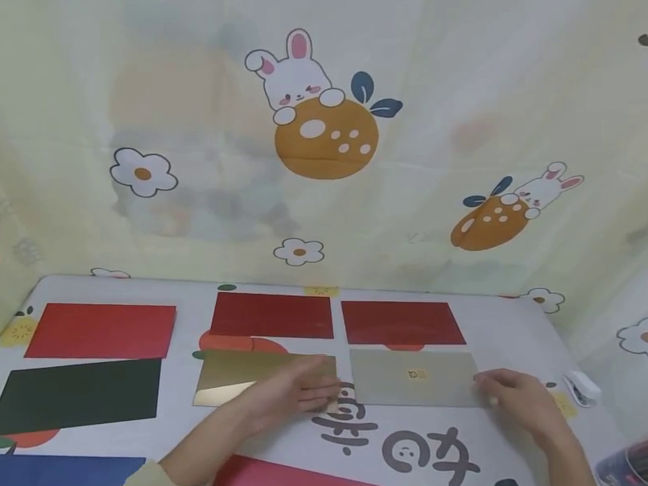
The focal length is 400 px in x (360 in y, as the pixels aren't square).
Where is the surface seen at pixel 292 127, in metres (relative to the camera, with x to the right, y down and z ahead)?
(-0.040, -0.161, 0.505)

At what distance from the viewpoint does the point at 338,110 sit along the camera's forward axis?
492mm

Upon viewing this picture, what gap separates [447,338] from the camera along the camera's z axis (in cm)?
74.5

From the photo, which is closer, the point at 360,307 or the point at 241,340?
the point at 241,340

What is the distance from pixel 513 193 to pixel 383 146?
0.251 meters

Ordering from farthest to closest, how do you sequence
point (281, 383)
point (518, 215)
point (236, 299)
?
point (236, 299) → point (518, 215) → point (281, 383)

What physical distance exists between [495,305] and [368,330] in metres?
0.292

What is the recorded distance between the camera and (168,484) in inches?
15.48

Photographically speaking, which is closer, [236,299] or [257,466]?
[257,466]

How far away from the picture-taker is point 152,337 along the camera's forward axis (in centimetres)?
64.9

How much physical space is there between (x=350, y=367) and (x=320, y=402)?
0.368 ft

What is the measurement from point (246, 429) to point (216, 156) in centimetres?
39.0

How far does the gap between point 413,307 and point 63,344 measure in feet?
2.073

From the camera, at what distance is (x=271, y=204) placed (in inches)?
24.12

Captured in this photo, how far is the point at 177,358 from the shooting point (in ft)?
2.069

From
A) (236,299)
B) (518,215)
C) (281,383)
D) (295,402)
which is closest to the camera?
(281,383)

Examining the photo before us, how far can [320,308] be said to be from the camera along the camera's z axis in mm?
765

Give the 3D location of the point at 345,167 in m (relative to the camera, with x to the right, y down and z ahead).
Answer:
(0.029, -0.116, 0.556)

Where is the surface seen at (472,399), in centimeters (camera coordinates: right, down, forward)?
(23.9, 28.1, 64.3)

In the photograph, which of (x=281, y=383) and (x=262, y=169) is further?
(x=262, y=169)

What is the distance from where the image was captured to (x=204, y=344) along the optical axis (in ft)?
2.158

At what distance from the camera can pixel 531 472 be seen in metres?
0.561

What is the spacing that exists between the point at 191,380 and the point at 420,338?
1.347ft
